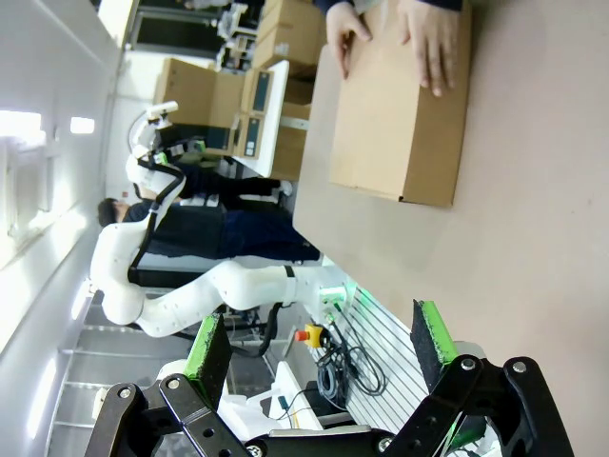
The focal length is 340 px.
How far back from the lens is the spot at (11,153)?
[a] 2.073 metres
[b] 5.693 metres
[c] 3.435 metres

[a] 2.073 metres

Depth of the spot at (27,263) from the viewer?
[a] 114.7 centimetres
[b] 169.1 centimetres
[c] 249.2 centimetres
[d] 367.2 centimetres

[c] 249.2 centimetres

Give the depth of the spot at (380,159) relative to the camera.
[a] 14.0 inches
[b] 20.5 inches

[b] 20.5 inches

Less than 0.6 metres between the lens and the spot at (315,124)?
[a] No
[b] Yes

[a] No

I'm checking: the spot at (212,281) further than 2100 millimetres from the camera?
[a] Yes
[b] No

[b] No

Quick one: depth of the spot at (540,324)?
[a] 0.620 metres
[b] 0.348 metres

[b] 0.348 metres

